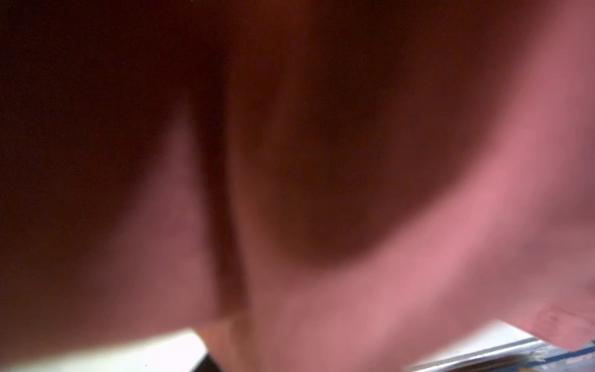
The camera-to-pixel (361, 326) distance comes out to 11.8 centimetres.
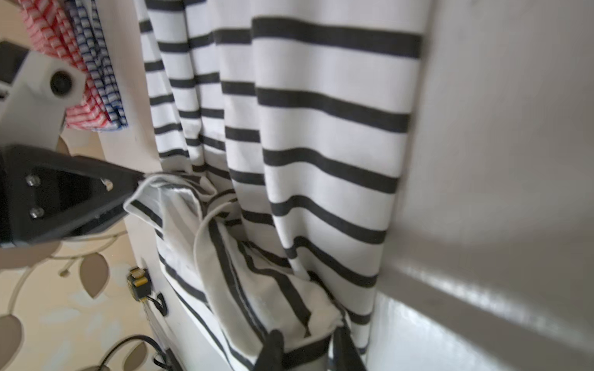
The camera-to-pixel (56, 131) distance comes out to 22.8 centimetres.
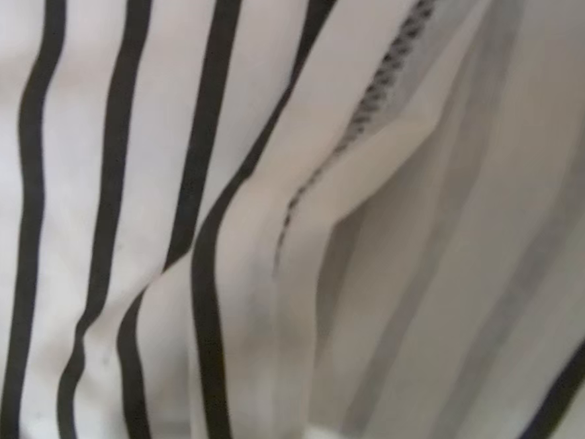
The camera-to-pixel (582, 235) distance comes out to 10.8 centimetres.
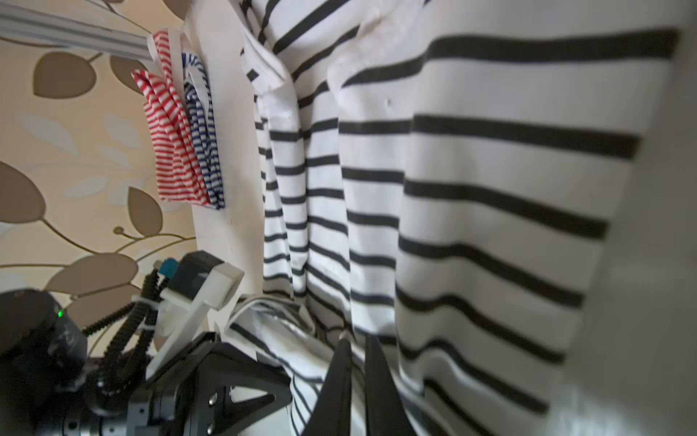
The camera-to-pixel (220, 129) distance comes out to 30.8 centimetres.
